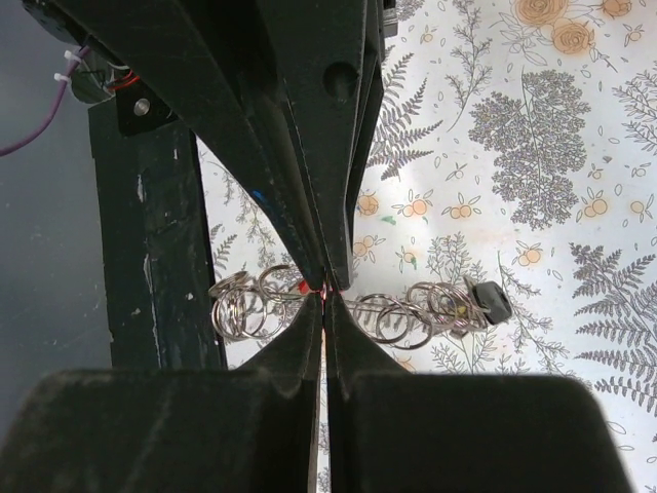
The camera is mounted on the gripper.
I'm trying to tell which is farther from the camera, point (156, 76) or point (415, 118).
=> Point (415, 118).
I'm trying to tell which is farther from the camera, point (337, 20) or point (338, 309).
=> Point (338, 309).
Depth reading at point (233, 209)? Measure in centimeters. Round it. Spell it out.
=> Thirty-eight centimetres.
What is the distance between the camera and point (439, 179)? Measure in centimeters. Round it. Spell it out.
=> Thirty-three centimetres.
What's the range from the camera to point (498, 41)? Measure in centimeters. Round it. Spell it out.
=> Thirty-four centimetres.
